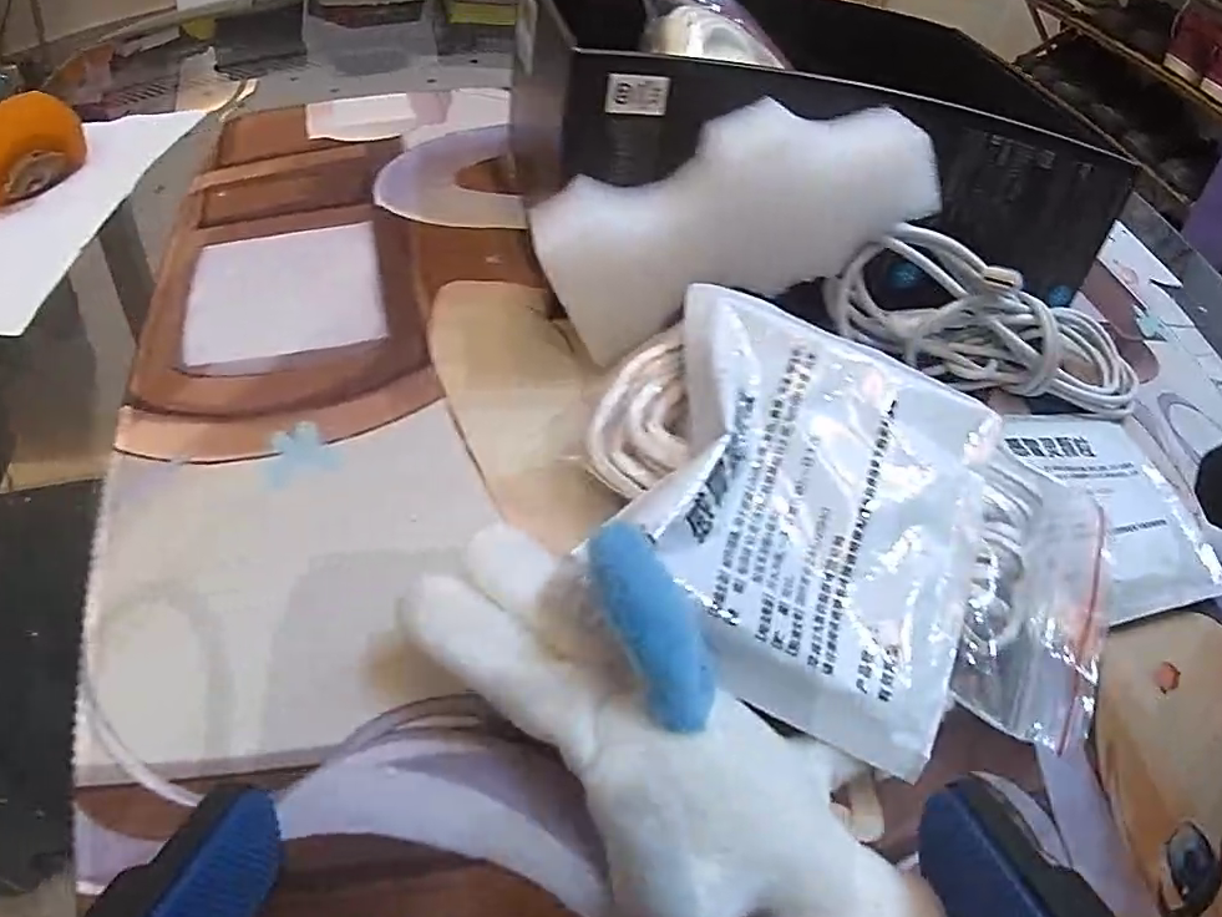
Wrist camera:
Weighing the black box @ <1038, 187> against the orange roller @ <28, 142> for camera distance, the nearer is the black box.
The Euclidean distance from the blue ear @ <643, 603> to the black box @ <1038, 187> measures 7 in.
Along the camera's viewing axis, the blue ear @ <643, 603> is 4 in out.
